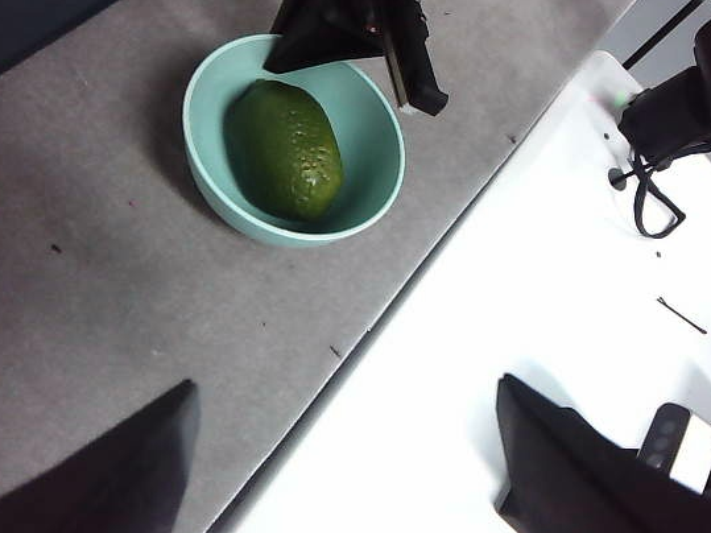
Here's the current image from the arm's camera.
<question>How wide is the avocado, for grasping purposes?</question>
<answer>6.3 cm</answer>
